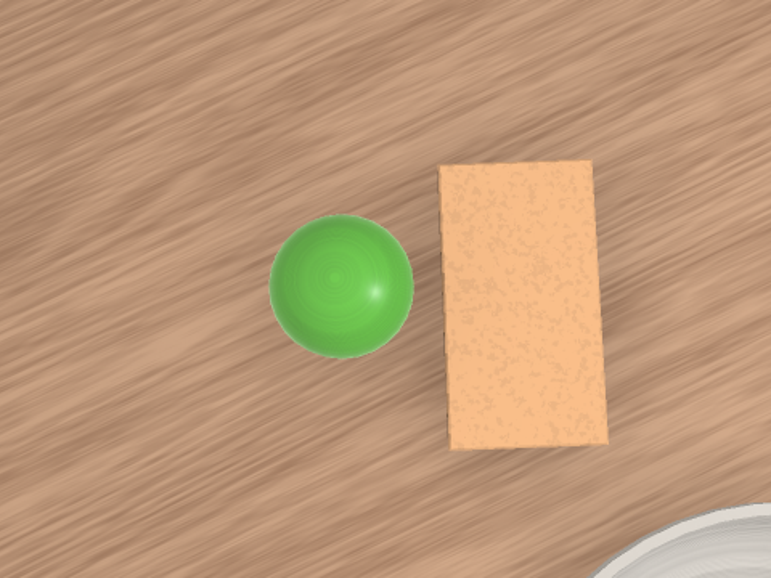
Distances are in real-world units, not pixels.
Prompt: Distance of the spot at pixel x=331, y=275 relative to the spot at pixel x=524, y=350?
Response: 7.2 cm

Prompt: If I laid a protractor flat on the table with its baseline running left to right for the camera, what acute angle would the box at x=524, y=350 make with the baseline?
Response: 88 degrees

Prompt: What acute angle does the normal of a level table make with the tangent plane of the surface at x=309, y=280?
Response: 70 degrees

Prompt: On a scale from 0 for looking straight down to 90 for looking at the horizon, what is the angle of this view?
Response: 7 degrees

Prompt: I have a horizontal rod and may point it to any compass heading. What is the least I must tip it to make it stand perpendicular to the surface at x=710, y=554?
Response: 48 degrees

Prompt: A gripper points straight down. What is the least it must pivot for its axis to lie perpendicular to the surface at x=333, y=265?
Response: 9 degrees

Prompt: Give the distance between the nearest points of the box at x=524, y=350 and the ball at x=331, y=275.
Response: 1.0 cm

